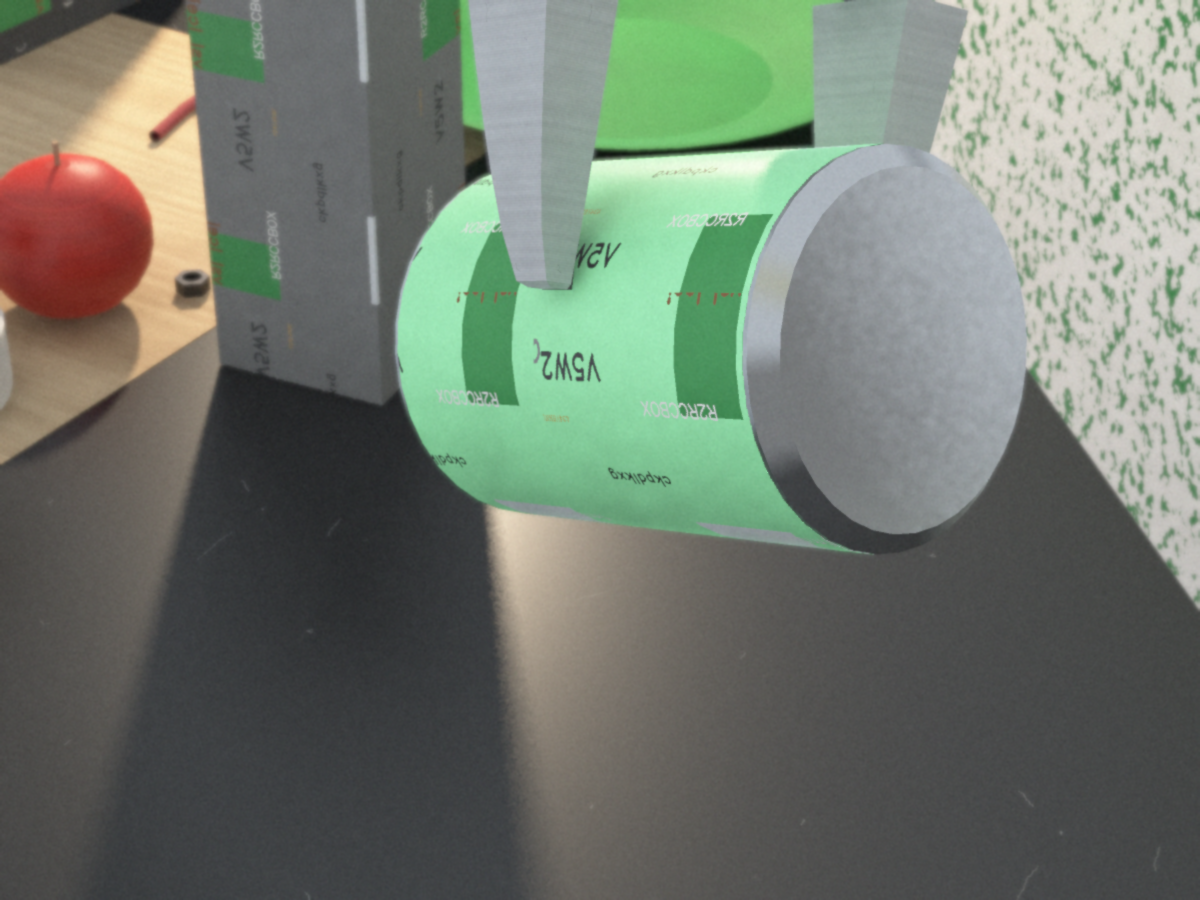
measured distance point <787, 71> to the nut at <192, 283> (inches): 14
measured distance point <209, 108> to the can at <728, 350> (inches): 20
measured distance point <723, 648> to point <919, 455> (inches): 15
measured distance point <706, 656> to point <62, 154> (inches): 14
